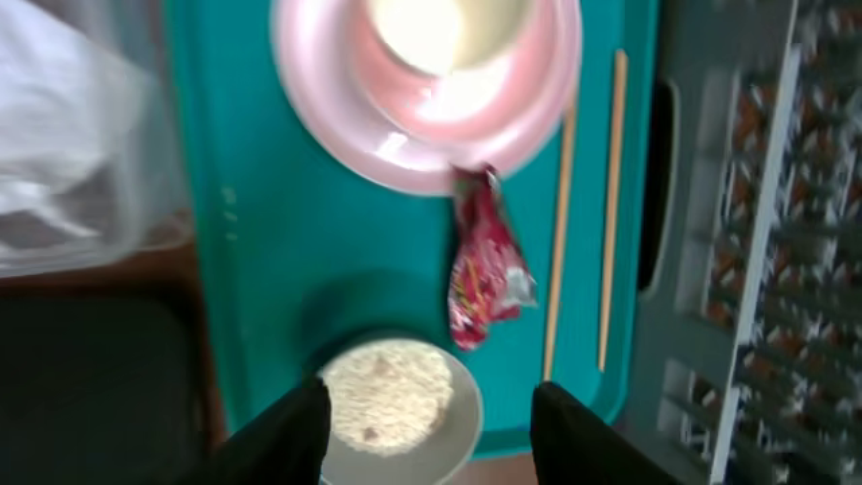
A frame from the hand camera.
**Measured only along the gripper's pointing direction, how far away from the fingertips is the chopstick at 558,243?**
21.9 centimeters

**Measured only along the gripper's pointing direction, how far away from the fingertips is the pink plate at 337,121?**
20.1 centimeters

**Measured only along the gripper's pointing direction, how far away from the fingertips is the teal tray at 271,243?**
19.1 centimeters

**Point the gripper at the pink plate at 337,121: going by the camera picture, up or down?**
Up

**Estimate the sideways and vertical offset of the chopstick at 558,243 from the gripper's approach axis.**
9.2 centimeters to the right, 6.9 centimeters down

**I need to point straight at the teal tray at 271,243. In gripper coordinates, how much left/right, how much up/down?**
10.8 centimeters to the left, 5.6 centimeters down

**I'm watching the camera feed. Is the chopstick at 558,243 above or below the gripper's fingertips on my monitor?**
Above

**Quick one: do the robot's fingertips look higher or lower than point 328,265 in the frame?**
Lower

